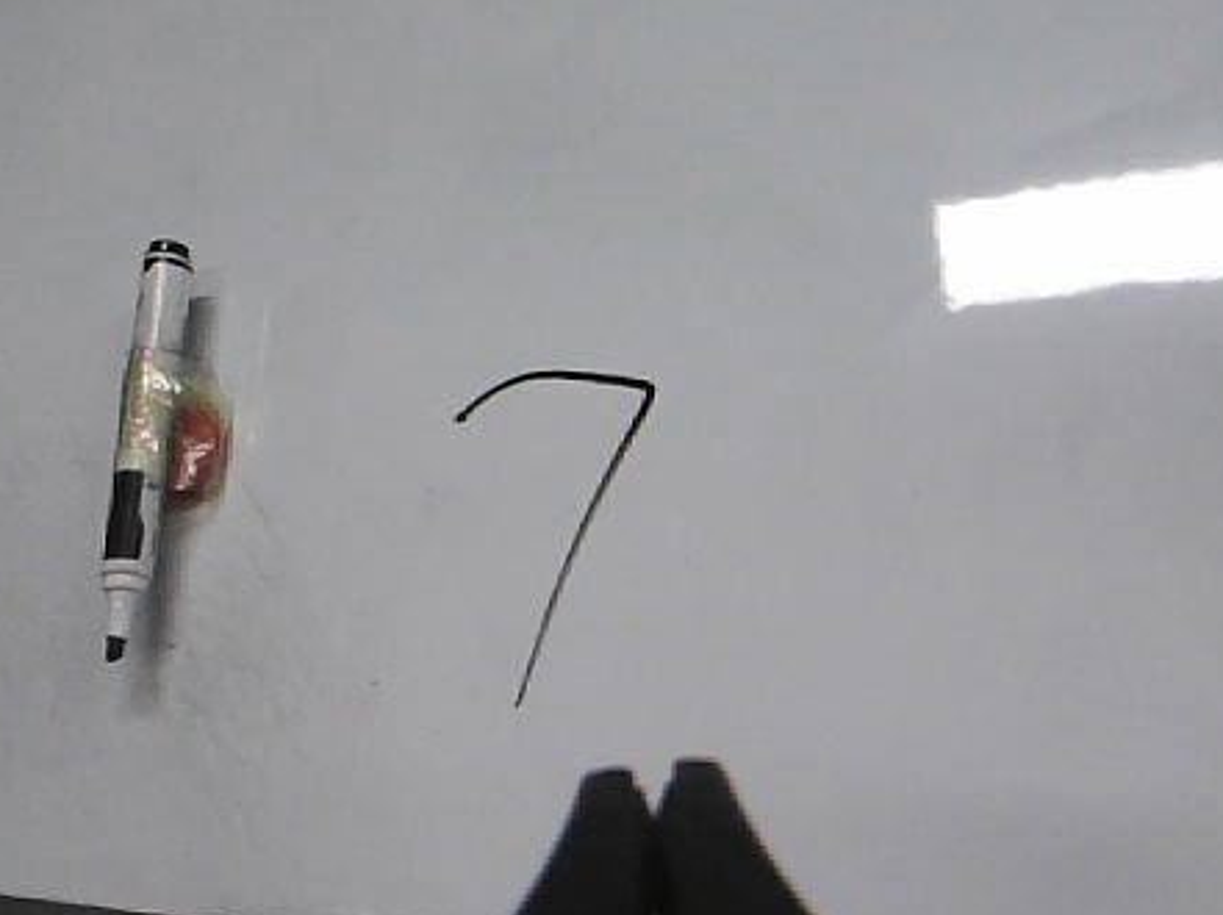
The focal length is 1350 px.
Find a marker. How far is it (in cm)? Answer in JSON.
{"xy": [156, 347], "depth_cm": 43.0}
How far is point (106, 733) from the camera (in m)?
0.422
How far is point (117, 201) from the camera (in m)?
0.498
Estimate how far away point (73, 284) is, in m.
0.495
